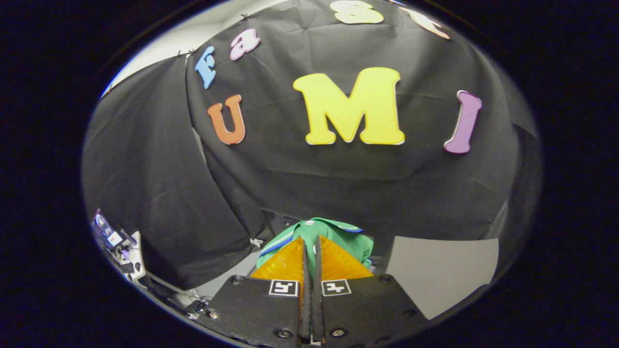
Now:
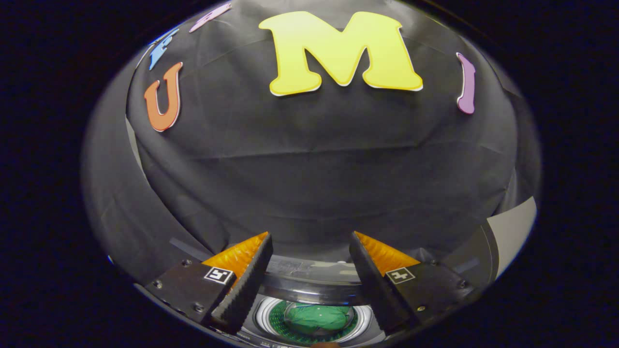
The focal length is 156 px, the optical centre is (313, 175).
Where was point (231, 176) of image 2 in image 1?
[279, 183]
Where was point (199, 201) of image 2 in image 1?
[250, 194]
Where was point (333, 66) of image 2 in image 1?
[342, 129]
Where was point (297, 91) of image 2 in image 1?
[321, 143]
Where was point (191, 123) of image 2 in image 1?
[252, 145]
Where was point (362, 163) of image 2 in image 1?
[361, 187]
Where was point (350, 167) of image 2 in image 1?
[354, 188]
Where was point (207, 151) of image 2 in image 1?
[264, 165]
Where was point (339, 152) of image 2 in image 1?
[347, 179]
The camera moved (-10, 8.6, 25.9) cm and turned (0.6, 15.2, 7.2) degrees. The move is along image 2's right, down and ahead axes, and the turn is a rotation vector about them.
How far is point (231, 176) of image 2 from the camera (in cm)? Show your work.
Match in image 1: (279, 183)
Lens distortion: too large to triangulate
Depth by eye ≈ 49.3 cm
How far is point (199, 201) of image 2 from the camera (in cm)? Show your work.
Match in image 1: (250, 194)
Lens distortion: too large to triangulate
Depth by eye ≈ 61.8 cm
